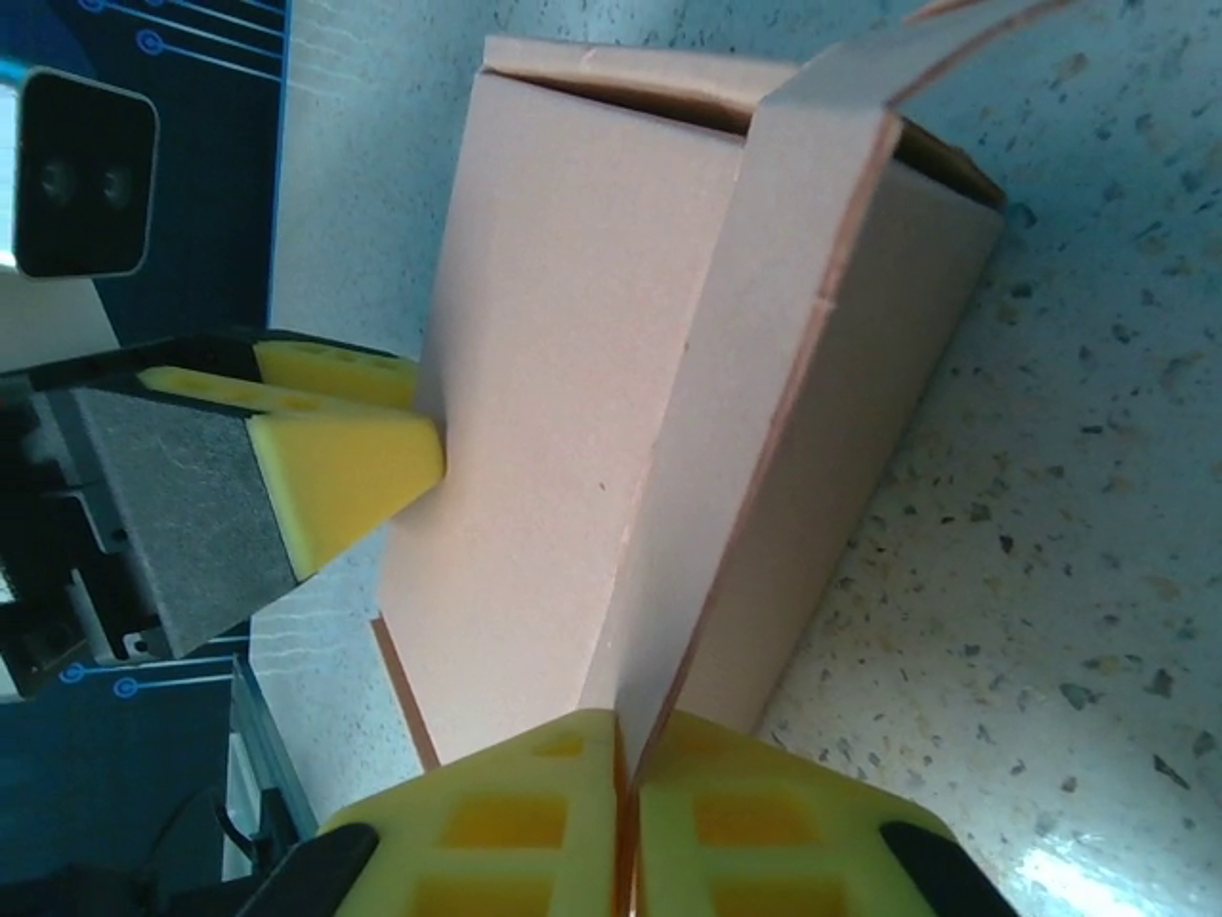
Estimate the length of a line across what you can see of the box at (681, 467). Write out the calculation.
Actual size ≈ 7.7 cm
Opposite edges: (626, 749), (761, 61)
Size in the image = sqrt((761 - 626)^2 + (749 - 61)^2) = 701 px
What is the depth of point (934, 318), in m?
0.106
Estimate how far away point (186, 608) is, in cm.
15.5
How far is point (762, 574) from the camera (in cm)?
11.6
